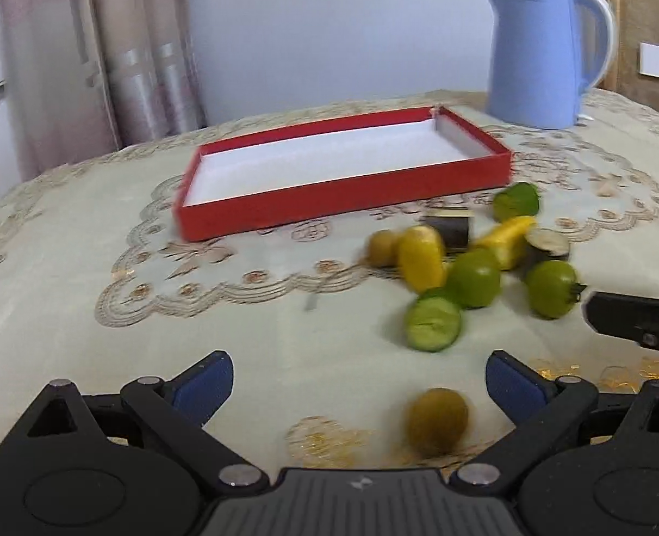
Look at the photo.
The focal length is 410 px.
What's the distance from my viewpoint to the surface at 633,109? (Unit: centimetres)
61.9 centimetres.
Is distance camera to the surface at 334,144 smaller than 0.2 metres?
No.
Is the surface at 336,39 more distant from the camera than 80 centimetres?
Yes.
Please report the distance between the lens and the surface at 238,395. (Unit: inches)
8.2 inches.
